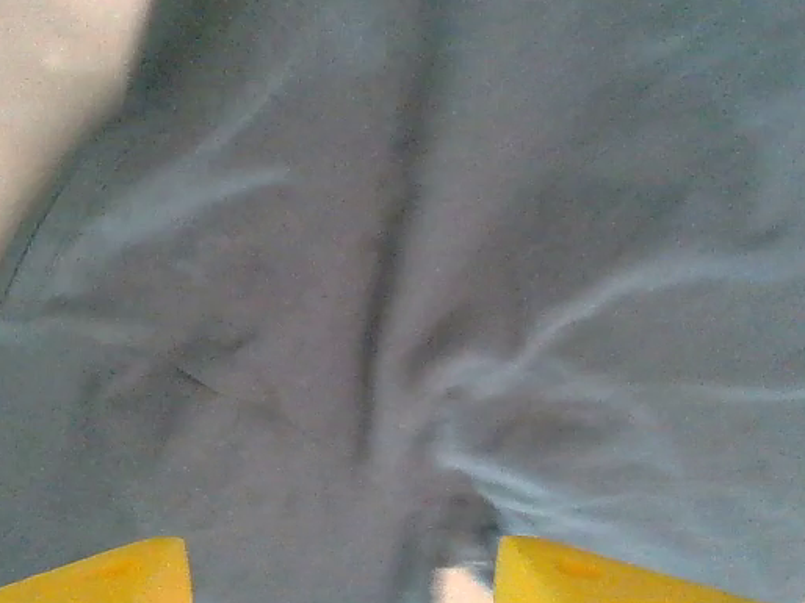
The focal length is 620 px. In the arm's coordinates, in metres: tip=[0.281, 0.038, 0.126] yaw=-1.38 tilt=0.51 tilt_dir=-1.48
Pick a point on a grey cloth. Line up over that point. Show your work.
Grey cloth: at (434, 257)
Spot straight below the gripper: (154, 302)
Error right in the image ≈ 0.090 m
Error up in the image ≈ 0.000 m
Image right, in the arm's axes = (cos(yaw), sin(yaw)) = (cos(-1.38), sin(-1.38)) = (0.190, -0.982)
Image up, in the arm's axes = (-sin(yaw), cos(yaw)) = (0.982, 0.190)
Move = error right * image right + error up * image up = 0.090 * (0.190, -0.982) + 0.000 * (0.982, 0.190) = (0.017, -0.088) m
Goal = tip + move = (0.281, 0.038) + (0.017, -0.088) = (0.298, -0.050) m
Length of the move = sqrt(0.017^2 + (-0.088)^2) = 0.090 m
Lined up to begin with (within 0.02 m)? 0.090 >= 0.02, so no
